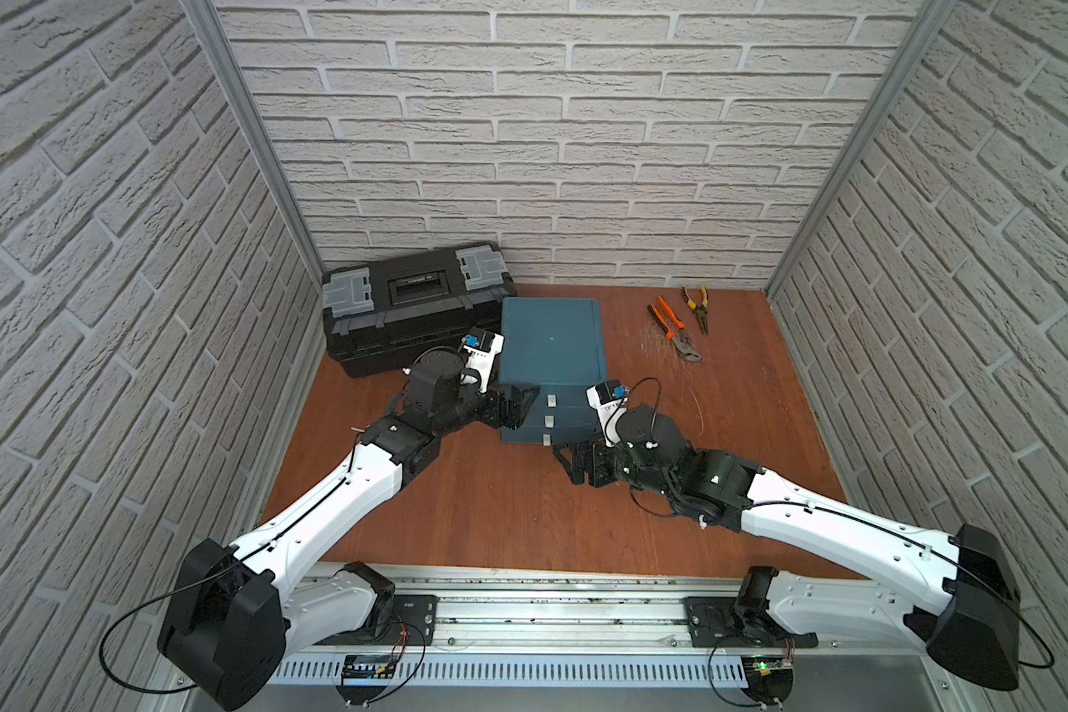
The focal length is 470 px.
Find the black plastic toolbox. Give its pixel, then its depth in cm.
(389, 316), 94.2 cm
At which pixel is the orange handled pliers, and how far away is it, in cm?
(676, 329), 114.9 cm
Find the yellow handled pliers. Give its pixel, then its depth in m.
(700, 309), 1.186 m
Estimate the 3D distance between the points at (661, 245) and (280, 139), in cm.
88.3
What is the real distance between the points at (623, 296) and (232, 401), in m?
0.912
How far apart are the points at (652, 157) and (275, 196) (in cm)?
81.8
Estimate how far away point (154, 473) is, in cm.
69.7
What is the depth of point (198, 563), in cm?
41.2
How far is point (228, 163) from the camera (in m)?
0.862
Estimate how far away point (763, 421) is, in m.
0.993
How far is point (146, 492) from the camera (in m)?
0.683
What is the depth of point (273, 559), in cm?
42.8
